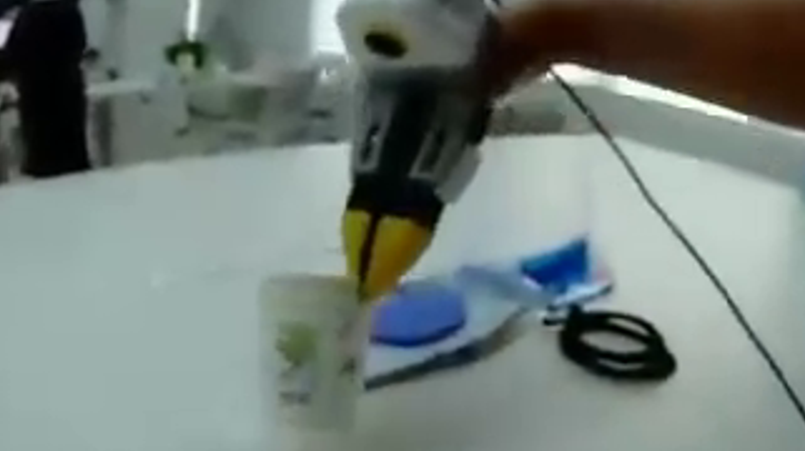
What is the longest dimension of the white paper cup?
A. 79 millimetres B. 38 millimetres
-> A.
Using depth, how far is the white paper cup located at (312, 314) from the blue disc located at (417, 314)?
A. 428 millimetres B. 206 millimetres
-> B.
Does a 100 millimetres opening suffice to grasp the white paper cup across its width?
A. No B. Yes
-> B.
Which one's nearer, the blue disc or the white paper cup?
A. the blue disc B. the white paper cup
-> B.
